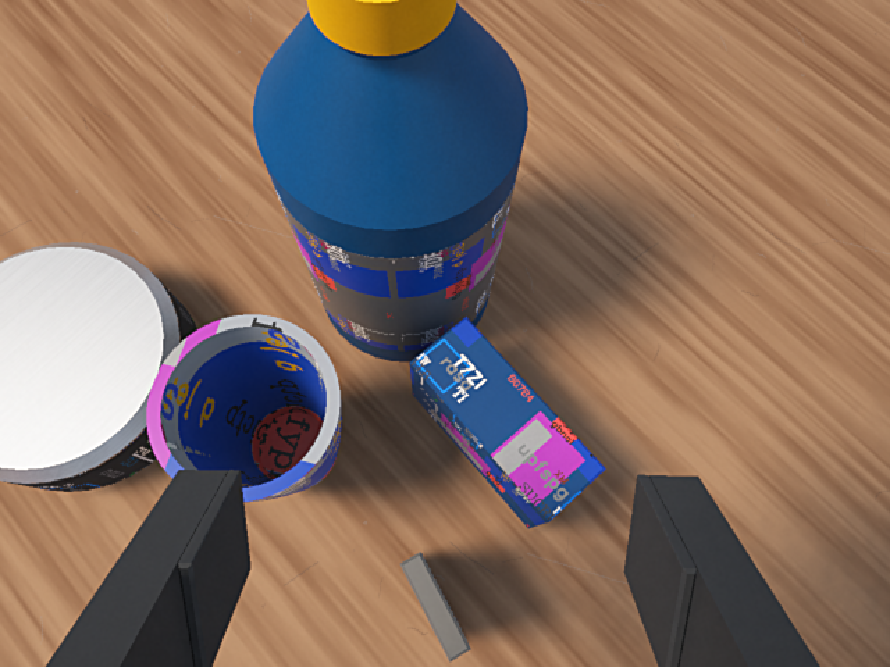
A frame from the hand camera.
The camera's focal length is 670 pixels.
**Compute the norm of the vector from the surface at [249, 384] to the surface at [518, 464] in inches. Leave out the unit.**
4

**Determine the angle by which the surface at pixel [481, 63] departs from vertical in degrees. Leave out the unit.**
34

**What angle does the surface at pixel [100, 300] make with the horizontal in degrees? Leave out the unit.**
0

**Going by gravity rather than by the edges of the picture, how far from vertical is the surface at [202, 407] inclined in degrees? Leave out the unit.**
7

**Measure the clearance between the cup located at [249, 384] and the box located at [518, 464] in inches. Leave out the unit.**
1

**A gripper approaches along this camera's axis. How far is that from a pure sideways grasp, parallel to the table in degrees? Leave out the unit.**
71

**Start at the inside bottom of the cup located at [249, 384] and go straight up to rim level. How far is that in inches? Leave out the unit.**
3

